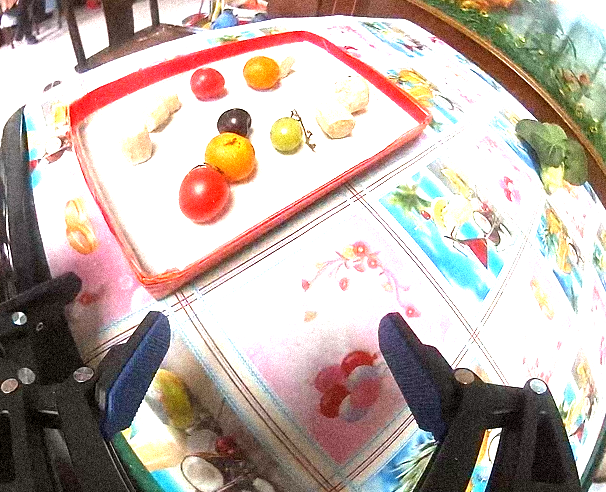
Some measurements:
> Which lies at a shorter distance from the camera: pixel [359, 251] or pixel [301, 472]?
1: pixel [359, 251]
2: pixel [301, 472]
2
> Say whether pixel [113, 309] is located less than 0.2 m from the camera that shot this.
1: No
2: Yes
2
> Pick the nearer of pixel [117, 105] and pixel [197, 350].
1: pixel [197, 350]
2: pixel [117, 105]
1
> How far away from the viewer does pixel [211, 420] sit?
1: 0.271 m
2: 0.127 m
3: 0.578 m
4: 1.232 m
2
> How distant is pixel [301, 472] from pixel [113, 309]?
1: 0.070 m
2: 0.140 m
2
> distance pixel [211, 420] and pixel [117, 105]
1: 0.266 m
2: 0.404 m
1
